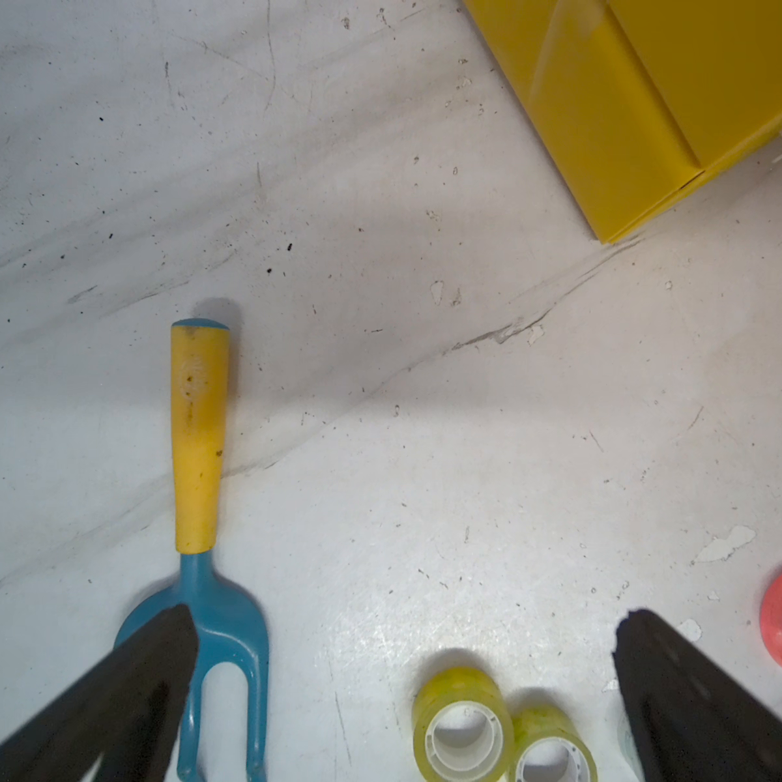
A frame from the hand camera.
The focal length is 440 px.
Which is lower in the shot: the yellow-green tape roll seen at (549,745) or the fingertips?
the yellow-green tape roll seen at (549,745)

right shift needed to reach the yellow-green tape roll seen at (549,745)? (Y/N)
Y

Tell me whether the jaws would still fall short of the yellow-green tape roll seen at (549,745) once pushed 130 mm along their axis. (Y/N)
N

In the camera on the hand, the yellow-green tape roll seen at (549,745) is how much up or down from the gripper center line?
down 163 mm

